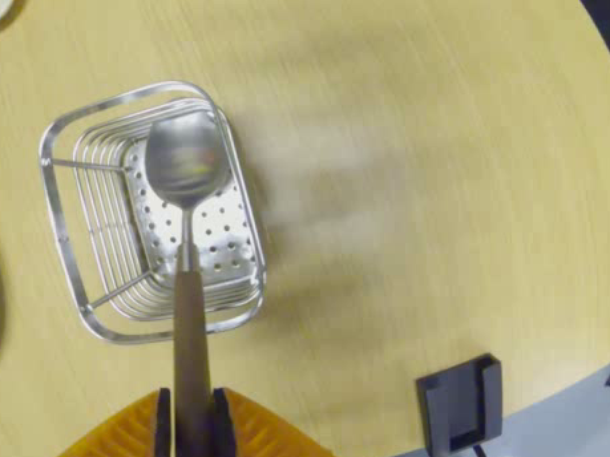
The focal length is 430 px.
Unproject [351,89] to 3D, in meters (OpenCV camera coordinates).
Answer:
(0.031, -0.095, 0.248)

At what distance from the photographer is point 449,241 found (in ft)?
0.848

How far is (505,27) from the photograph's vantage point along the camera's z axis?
252 mm

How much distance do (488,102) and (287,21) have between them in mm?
144

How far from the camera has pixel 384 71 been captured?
0.815 ft

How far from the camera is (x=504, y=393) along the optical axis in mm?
270

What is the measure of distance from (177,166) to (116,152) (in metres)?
0.047

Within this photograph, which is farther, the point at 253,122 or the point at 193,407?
the point at 253,122

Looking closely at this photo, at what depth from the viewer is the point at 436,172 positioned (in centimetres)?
25.5

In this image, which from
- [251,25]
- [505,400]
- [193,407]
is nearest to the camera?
[193,407]

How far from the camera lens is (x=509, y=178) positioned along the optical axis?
259mm

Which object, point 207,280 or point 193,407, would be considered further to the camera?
point 207,280

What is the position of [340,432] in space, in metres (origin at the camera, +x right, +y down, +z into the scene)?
(0.033, 0.160, 0.264)

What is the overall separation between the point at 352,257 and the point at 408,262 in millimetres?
36

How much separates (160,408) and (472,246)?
214mm

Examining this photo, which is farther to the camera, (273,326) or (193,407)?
(273,326)

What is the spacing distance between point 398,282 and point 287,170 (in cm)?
10.2

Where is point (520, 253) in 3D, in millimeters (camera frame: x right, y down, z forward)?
(148, 20, 263)

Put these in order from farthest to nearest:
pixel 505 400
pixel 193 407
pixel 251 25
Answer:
1. pixel 505 400
2. pixel 251 25
3. pixel 193 407

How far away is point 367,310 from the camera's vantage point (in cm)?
25.8

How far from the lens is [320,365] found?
259 millimetres

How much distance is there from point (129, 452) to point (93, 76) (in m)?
0.251

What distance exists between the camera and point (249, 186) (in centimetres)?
24.7
